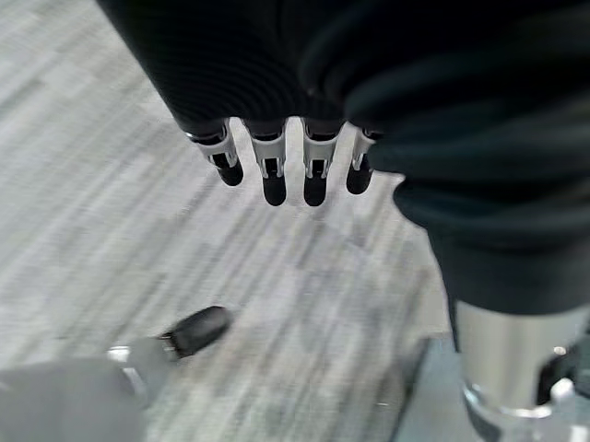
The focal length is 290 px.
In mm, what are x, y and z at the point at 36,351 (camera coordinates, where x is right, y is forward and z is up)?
(-424, 459, -181)

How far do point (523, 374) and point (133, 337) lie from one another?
56.4 centimetres

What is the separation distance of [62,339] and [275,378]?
359 millimetres

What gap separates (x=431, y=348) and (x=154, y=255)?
1.878ft

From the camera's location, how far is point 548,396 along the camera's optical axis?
0.088 metres

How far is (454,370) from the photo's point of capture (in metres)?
0.511

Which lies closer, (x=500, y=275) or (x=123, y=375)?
(x=500, y=275)

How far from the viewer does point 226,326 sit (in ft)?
1.698

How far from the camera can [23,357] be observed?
17.79 inches

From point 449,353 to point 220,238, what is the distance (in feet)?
1.599

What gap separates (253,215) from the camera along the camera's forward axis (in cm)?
58.9

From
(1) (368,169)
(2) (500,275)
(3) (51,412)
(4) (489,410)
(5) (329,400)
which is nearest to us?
(2) (500,275)

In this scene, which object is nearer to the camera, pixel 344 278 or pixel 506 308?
pixel 506 308

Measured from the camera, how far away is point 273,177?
18.2 cm

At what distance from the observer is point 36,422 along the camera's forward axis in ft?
0.629

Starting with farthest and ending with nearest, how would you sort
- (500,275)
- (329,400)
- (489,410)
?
(329,400), (489,410), (500,275)

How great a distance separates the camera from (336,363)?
22.02 inches

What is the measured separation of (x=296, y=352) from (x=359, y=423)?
180 millimetres

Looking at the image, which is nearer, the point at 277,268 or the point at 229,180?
the point at 229,180

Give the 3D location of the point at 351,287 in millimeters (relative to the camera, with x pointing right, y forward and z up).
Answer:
(106, 606, -105)

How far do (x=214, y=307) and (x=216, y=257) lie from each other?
94 mm

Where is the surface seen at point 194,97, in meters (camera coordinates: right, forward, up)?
(-0.026, 0.071, 0.035)

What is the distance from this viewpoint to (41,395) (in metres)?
0.207
